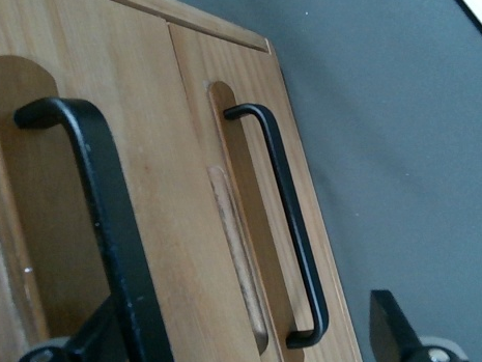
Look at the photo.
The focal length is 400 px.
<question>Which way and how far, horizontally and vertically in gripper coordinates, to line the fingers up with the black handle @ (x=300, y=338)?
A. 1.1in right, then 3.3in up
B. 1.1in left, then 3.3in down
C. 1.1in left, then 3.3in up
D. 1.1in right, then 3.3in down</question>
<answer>D.</answer>
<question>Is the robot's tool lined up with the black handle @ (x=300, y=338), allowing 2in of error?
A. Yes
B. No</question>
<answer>B.</answer>
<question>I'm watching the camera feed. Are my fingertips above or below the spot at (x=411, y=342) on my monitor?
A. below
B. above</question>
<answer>B.</answer>
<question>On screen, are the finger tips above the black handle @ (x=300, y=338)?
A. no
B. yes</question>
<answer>B.</answer>
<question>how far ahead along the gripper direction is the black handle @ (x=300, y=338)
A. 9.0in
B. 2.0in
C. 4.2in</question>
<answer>C.</answer>
